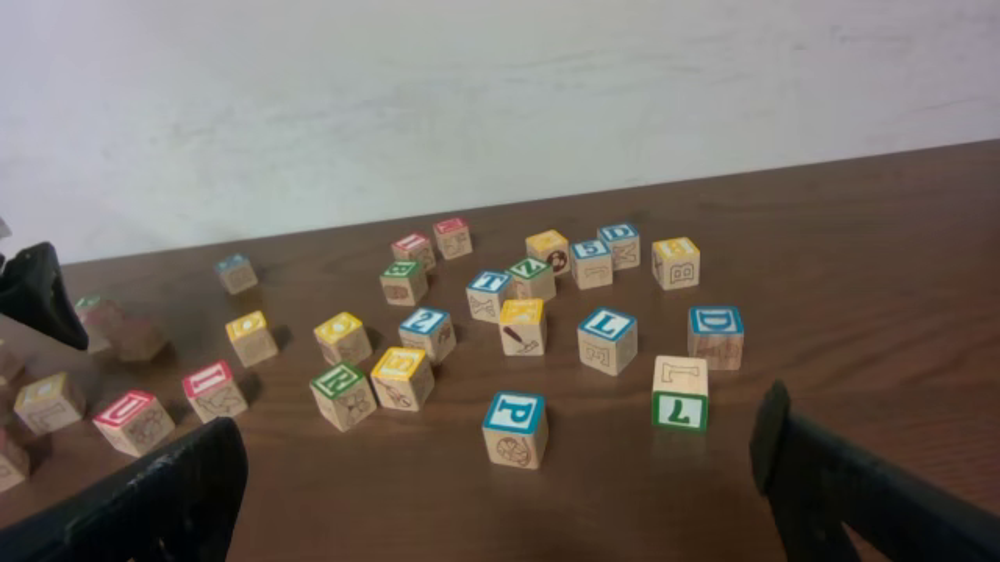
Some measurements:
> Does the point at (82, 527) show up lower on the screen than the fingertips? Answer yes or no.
Yes.
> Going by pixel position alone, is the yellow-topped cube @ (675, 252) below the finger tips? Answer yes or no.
No.
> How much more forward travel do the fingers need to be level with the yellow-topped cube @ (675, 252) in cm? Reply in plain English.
31.1 cm from the fingertips.
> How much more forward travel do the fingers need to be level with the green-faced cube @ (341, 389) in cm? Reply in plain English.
19.7 cm from the fingertips.
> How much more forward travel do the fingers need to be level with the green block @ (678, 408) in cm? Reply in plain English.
16.2 cm from the fingertips.
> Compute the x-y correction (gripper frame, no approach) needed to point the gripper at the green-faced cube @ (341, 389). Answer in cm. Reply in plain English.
Go 10.1 cm to the left and 13.1 cm down.
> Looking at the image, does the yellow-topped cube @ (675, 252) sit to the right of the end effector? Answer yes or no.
Yes
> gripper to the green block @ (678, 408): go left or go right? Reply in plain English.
right
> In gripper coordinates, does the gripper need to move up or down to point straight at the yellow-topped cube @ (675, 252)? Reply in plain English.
It's down.
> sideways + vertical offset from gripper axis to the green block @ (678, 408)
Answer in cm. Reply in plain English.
Aligning the claw with the green block @ (678, 408) in the gripper frame takes 10.4 cm to the right and 11.6 cm down.
